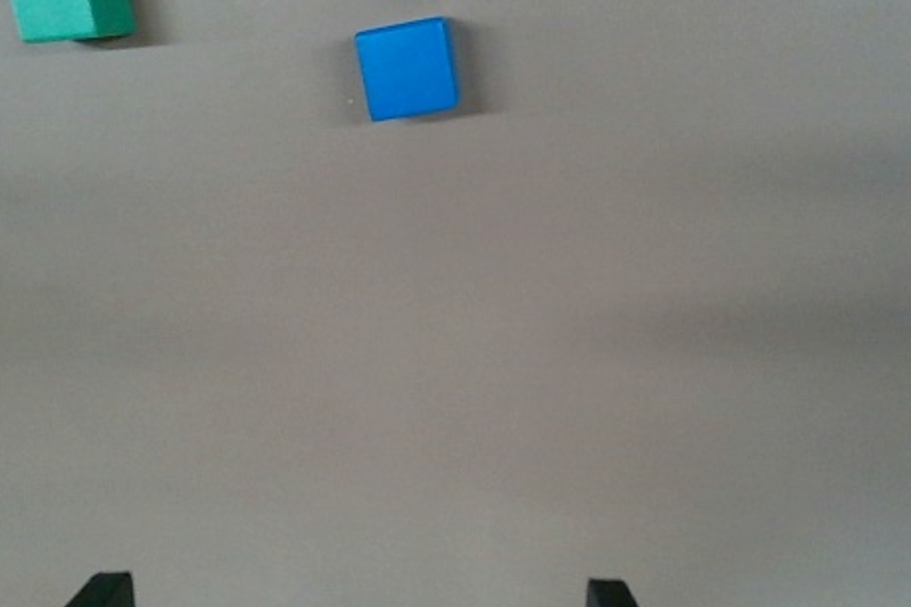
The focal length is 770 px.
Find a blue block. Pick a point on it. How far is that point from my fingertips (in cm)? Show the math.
Where the fingertips would meet: pixel (369, 596), depth ≈ 16.4 cm
Blue block: pixel (407, 56), depth ≈ 42.2 cm
Ahead = object depth − fingertip depth = 42.2 − 16.4 = 25.8 cm
Right of the fingertips ≈ 0.4 cm
Down from the fingertips ≈ -20.3 cm
Total distance = √(ahead² + right² + down²) = √(25.8² + 0.4² + (-20.3)²) = 32.8 cm
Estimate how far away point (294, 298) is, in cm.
53.9
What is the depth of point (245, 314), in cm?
54.9
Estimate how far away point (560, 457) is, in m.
0.56
